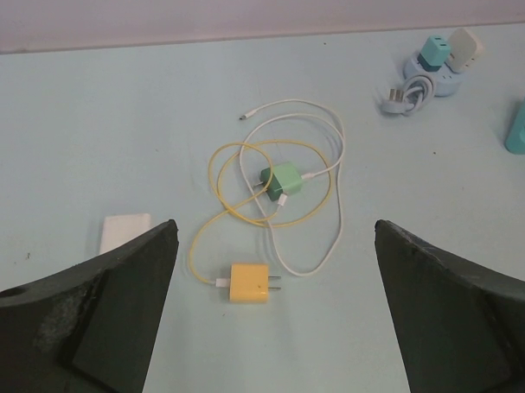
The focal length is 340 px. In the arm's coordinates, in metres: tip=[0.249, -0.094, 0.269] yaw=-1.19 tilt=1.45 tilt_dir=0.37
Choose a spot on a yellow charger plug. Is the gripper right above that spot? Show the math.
Yellow charger plug: pixel (248, 282)
Spot straight below the gripper: (261, 332)
Error right in the picture: about -0.016 m
Error up in the picture: about 0.046 m
Picture right, in the arm's axes = (cos(yaw), sin(yaw)) = (cos(-1.19), sin(-1.19)) = (0.372, -0.928)
Picture up, in the arm's axes = (-sin(yaw), cos(yaw)) = (0.928, 0.372)
Move = error right * picture right + error up * picture up = -0.016 * (0.372, -0.928) + 0.046 * (0.928, 0.372) = (0.037, 0.032) m
New position = tip + move = (0.249, -0.094) + (0.037, 0.032) = (0.286, -0.062) m
Distance to move = sqrt(0.037^2 + 0.032^2) = 0.049 m
Lined up (within 0.02 m)? 0.049 >= 0.02, so no
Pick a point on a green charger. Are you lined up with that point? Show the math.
Green charger: pixel (287, 181)
Spot straight below the gripper: (261, 332)
Error right in the picture: about 0.029 m
Error up in the picture: about 0.180 m
Picture right, in the arm's axes = (cos(yaw), sin(yaw)) = (cos(-1.19), sin(-1.19)) = (0.372, -0.928)
Picture up, in the arm's axes = (-sin(yaw), cos(yaw)) = (0.928, 0.372)
Move = error right * picture right + error up * picture up = 0.029 * (0.372, -0.928) + 0.180 * (0.928, 0.372) = (0.178, 0.040) m
New position = tip + move = (0.249, -0.094) + (0.178, 0.040) = (0.427, -0.054) m
Distance to move = sqrt(0.178^2 + 0.040^2) = 0.182 m
Lined up (within 0.02 m)? 0.182 >= 0.02, so no
